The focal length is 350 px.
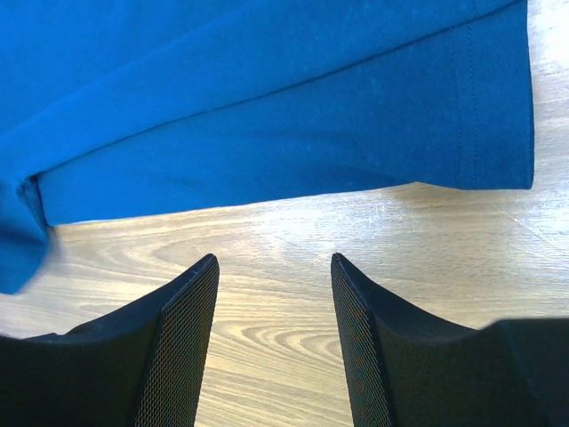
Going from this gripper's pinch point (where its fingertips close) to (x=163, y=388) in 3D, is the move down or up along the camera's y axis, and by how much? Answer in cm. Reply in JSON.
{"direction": "down", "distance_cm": 2.3}

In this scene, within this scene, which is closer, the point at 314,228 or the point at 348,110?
the point at 348,110

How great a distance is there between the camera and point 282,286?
0.24 meters

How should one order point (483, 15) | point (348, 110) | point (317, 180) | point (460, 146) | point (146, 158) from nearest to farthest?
point (483, 15) < point (460, 146) < point (348, 110) < point (317, 180) < point (146, 158)

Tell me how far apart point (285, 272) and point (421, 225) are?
94mm

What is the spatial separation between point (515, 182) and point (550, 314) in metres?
0.07

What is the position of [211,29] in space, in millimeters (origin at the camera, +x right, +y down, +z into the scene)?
(-42, -104, 194)

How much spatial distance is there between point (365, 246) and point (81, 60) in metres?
0.24

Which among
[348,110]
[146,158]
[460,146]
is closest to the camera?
[460,146]

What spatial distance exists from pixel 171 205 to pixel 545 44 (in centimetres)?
23.1

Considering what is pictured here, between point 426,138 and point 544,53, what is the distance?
2.07 inches

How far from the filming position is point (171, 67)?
21.6cm

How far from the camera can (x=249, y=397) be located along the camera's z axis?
29.7 centimetres

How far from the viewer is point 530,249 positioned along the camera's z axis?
0.524ft

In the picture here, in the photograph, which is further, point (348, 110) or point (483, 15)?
point (348, 110)

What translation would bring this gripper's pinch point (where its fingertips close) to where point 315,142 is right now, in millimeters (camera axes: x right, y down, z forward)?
(21, -59, 41)

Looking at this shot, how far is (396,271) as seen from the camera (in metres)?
0.20

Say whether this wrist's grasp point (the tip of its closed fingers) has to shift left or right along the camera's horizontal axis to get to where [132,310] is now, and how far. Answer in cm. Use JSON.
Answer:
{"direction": "left", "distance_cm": 3.4}

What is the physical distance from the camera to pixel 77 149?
0.28 meters

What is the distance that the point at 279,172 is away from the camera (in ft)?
0.68

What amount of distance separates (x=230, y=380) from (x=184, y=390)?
22.0 cm

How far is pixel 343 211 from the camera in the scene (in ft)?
0.65

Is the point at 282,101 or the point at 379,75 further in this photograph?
the point at 282,101

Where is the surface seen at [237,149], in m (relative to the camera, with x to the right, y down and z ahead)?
(-0.030, -0.041, 0.215)

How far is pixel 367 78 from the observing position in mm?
167

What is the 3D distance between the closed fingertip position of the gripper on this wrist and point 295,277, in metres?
0.09

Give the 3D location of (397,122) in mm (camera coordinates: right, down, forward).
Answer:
(53, -45, 167)
